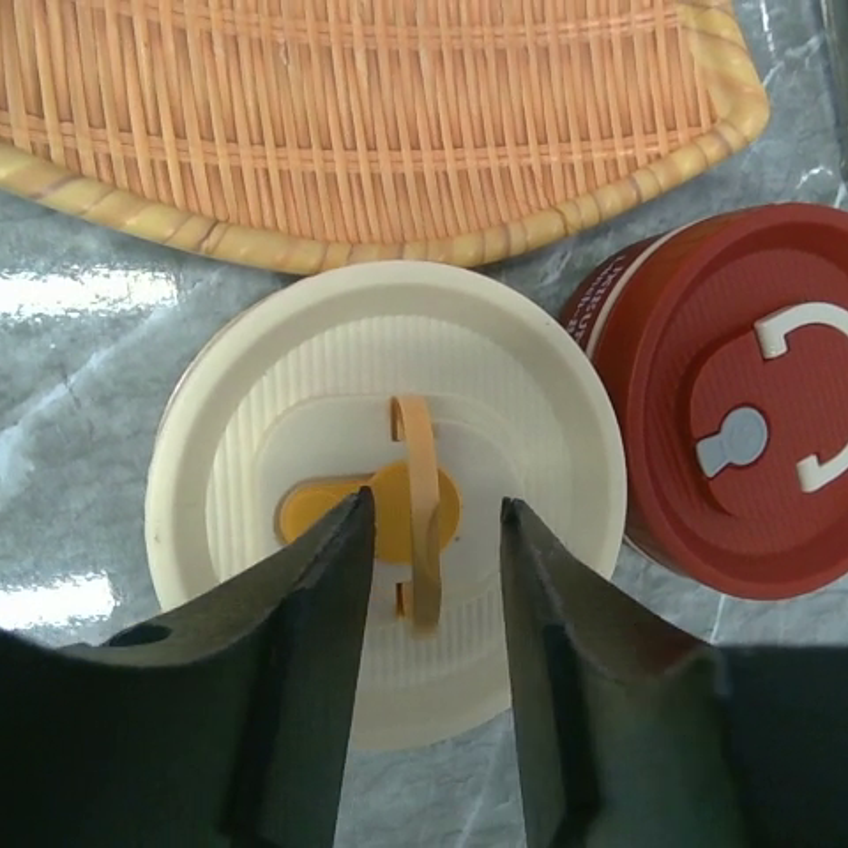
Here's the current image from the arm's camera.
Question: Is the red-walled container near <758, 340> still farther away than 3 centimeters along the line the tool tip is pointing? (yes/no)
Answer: Yes.

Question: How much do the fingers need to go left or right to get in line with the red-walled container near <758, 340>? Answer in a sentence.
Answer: Measured sideways from the fingers, the position of the red-walled container near <758, 340> is 0.09 meters to the right.

